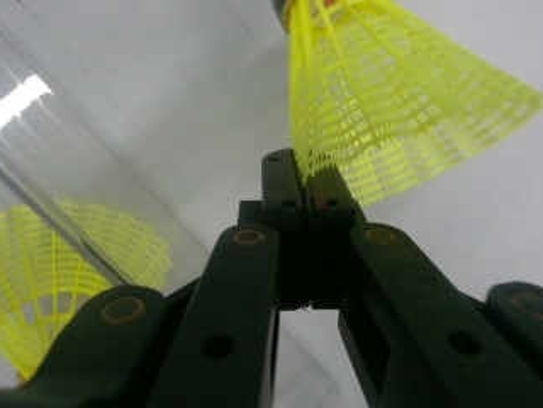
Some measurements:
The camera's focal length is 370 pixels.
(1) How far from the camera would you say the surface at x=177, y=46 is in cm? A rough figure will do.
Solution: Around 15 centimetres.
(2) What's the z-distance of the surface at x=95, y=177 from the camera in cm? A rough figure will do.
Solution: It's roughly 15 centimetres from the lens.
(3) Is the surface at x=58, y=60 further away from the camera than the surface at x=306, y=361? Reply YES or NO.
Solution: NO
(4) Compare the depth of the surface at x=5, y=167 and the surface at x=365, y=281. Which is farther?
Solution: The surface at x=5, y=167 sits farther back.
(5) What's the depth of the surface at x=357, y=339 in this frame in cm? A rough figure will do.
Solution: About 8 centimetres.
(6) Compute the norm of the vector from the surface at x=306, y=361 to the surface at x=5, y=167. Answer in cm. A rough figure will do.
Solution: Somewhere around 16 centimetres.
